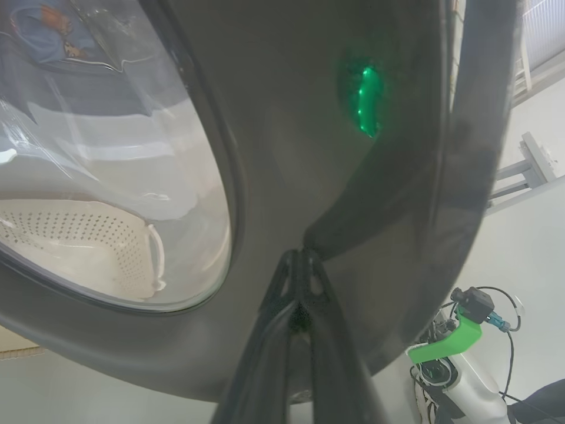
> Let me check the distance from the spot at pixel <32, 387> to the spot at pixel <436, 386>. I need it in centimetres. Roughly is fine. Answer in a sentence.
Between the spot at pixel <32, 387> and the spot at pixel <436, 386>, the distance is 58 cm.
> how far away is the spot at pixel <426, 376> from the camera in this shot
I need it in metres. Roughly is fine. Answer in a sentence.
Relative to the camera, the spot at pixel <426, 376> sits at a depth of 0.35 m.
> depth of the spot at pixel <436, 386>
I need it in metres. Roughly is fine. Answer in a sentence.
The spot at pixel <436, 386> sits 0.34 m from the camera.
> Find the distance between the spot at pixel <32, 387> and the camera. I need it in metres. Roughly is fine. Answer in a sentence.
From the lens, the spot at pixel <32, 387> is about 0.45 m away.
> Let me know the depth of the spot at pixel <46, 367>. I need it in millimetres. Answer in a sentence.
The spot at pixel <46, 367> has a depth from the camera of 470 mm.
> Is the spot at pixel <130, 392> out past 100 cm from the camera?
No
